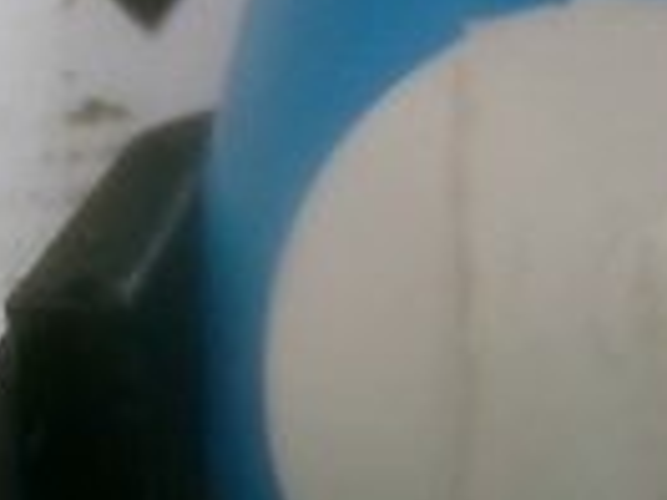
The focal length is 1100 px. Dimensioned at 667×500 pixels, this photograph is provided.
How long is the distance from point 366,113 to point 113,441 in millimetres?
29

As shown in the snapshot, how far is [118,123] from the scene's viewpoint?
0.29m

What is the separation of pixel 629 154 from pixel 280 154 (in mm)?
28

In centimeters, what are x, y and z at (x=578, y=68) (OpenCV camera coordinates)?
(1.4, -1.0, 6.0)

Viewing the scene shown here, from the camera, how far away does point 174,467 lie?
0.08 meters

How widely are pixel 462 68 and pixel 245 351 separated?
0.03 m

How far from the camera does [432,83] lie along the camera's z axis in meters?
0.06

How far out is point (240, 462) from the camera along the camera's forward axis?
3.15 inches

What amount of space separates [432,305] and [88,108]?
24.9cm

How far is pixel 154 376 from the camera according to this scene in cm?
7.8

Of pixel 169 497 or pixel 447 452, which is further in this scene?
pixel 169 497

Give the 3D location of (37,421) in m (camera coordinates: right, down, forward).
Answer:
(-0.020, 0.011, 0.077)

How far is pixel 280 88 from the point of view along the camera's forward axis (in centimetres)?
7.9

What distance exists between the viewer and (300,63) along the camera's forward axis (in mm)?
78

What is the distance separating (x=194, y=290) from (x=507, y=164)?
35 millimetres

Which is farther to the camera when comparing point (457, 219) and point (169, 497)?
point (169, 497)

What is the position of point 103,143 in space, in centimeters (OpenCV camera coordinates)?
(-5.9, -2.8, 29.3)

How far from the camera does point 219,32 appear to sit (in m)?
0.29

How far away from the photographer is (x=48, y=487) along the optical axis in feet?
0.26
